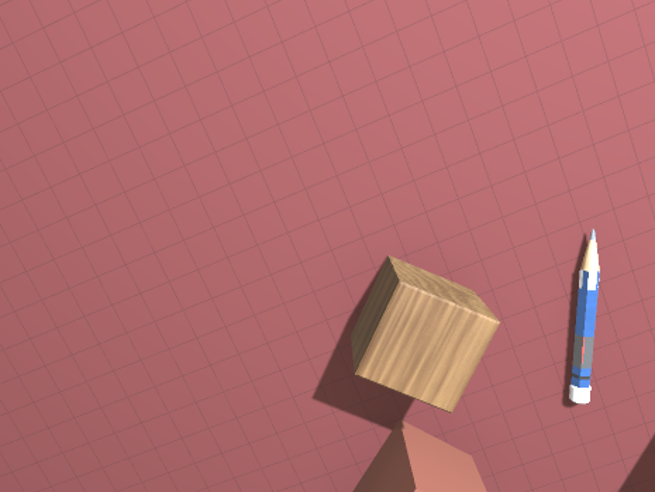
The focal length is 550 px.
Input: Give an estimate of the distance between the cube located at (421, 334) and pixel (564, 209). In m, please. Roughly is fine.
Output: 0.10
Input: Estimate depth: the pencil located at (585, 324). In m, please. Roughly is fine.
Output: 0.29
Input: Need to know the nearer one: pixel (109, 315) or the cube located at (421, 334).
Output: cube located at (421, 334)
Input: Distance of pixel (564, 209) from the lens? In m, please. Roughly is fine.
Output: 0.29
